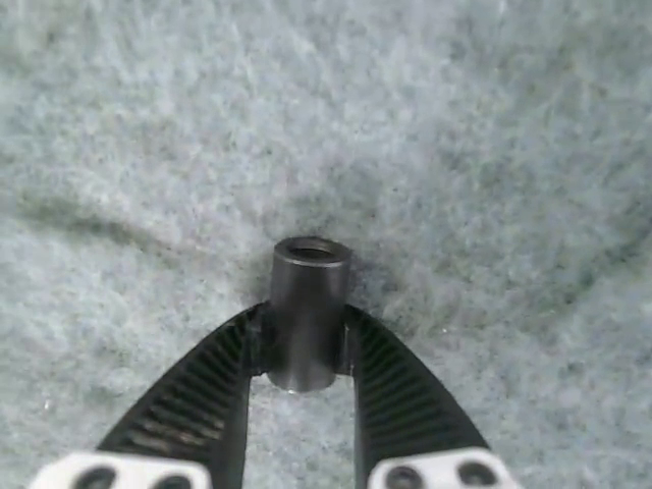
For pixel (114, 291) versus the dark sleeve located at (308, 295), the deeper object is pixel (114, 291).
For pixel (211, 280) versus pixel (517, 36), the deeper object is pixel (211, 280).
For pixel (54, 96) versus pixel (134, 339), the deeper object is pixel (134, 339).
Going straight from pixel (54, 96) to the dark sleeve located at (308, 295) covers 8 cm.
